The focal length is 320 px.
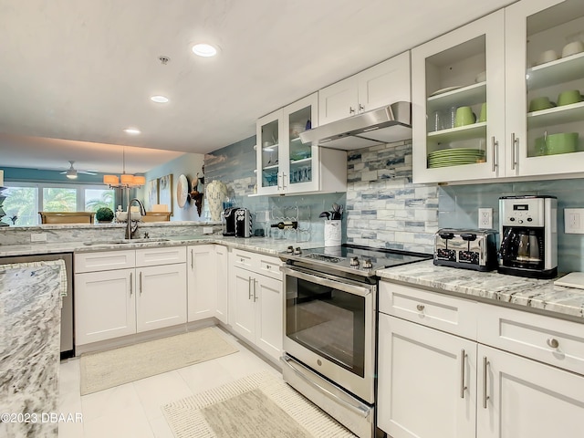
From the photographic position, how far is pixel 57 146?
18.6 feet

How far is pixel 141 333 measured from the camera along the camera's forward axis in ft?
9.91

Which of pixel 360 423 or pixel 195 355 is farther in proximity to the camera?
pixel 195 355

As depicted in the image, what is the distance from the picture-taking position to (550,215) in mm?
1417

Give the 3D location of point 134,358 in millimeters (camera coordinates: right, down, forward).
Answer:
(-1314, 1162, 2689)

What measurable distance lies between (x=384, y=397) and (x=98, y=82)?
2.68 meters

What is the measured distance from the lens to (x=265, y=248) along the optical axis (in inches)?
98.3

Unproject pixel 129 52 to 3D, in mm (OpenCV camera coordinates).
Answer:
(-938, -959, 1855)

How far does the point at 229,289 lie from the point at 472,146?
2334 mm

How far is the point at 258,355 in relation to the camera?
2721mm

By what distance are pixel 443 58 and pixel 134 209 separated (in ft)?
11.1

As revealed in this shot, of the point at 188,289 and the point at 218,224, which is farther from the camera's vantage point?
the point at 218,224

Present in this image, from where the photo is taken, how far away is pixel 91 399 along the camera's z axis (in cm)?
211

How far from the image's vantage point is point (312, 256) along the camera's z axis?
2.07 metres

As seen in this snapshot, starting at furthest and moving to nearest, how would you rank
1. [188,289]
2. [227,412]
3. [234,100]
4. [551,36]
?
[188,289], [234,100], [227,412], [551,36]

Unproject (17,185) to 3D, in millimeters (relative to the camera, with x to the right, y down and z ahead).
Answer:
(-6829, -829, 8023)

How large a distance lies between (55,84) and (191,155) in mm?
3732

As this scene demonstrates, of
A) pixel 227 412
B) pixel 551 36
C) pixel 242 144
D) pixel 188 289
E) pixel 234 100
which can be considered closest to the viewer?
pixel 551 36

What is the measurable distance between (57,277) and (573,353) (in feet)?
6.38

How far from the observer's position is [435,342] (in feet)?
4.71

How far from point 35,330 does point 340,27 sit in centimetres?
173

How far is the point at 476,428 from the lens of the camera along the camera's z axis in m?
1.30

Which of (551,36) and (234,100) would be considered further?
(234,100)
